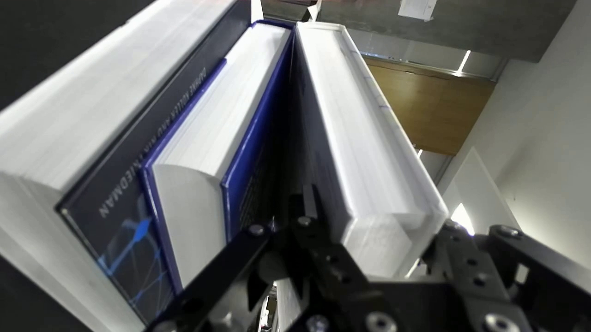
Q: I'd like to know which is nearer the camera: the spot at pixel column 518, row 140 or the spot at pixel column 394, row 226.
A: spot at pixel column 394, row 226
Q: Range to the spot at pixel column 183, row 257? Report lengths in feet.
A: 0.6
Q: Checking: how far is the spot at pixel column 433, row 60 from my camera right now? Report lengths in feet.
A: 11.9
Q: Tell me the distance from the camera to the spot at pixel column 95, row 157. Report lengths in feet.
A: 0.4
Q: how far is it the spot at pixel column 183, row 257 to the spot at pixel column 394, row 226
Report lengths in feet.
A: 0.4
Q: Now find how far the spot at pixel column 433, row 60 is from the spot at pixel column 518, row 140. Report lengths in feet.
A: 4.1
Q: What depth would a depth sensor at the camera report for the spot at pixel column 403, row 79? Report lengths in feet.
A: 12.2
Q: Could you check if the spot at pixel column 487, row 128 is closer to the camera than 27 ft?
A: yep
